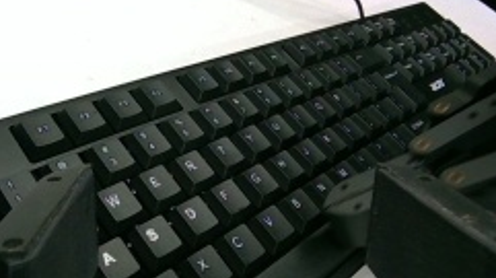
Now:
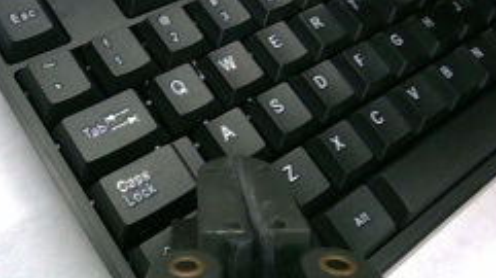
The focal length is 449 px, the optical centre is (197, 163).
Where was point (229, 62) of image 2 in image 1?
[114, 200]
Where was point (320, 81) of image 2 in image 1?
[190, 213]
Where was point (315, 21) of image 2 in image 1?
[189, 164]
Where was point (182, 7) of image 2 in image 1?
[77, 154]
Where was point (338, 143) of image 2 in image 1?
[203, 264]
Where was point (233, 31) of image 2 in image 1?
[120, 173]
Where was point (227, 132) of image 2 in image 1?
[108, 258]
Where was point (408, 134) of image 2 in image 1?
[264, 255]
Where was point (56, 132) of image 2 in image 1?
out of view
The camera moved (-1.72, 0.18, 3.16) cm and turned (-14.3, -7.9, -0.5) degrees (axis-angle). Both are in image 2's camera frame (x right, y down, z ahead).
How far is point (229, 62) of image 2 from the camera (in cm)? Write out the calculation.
In image 1: (114, 200)
Lens distortion: small
With the camera's turn undone = (114, 200) rotated by (14.3, 7.9, 0.5) degrees = (177, 87)
Disparity in x = 177 - 229 = -52 px
Pixels from centre = 177 - 197 = -20 px
Depth = (focal length · move right - pixels from centre · move ahead) / disparity = (449 · (-1.72) - (-20) · 3.16) / (-52) = (-772.28 - (-63.2)) / (-52) = -709.08 / (-52) = 13.6 cm
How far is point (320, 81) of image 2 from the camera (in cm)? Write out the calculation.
In image 1: (190, 213)
Lens distortion: small
With the camera's turn undone = (190, 213) rotated by (14.3, 7.9, 0.5) degrees = (253, 100)
Disparity in x = 253 - 320 = -67 px
Pixels from centre = 253 - 197 = 56 px
Depth = (focal length · move right - pixels from centre · move ahead) / disparity = (449 · (-1.72) - 56 · 3.16) / (-67) = (-772.28 - 176.96) / (-67) = -949.24 / (-67) = 14.2 cm
